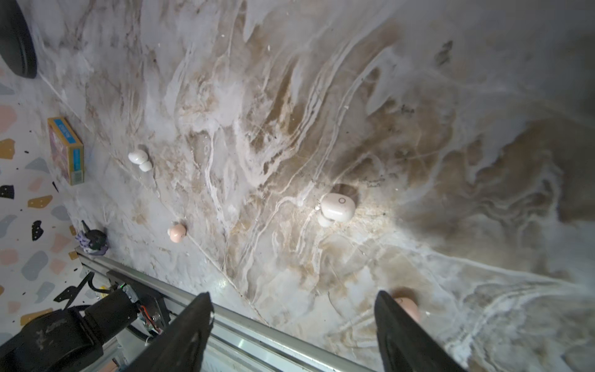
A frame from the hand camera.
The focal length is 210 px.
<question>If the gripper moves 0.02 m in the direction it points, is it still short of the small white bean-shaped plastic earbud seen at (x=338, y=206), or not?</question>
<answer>yes</answer>
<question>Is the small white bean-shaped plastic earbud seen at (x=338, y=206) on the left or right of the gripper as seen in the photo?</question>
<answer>right</answer>
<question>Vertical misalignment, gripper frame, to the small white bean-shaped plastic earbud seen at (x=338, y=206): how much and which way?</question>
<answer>up by 0.020 m</answer>
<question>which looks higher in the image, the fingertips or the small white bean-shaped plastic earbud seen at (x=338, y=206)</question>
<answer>the small white bean-shaped plastic earbud seen at (x=338, y=206)</answer>
